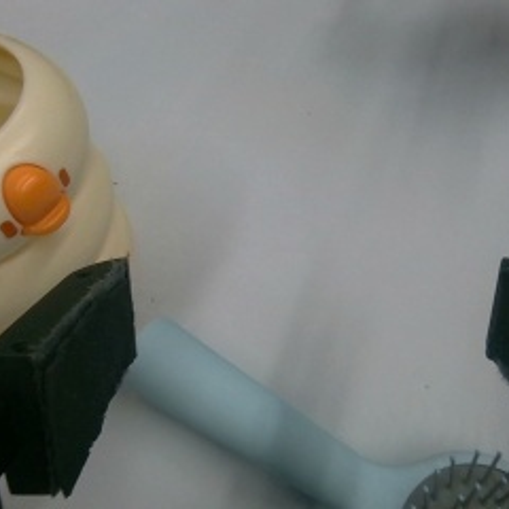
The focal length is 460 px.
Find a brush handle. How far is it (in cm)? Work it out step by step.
Pixel: (187, 382)
Edges: (230, 448), (268, 390)
Size in the image = sqrt((268 - 230)**2 + (448 - 390)**2) = 69 px
True size ~ 2.5 cm
Depth = focal length * true size / size in the image = 460 * 2.5 / 69 = 16.7 cm
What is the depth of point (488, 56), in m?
0.328
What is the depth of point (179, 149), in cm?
27.1
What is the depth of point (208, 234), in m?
0.237
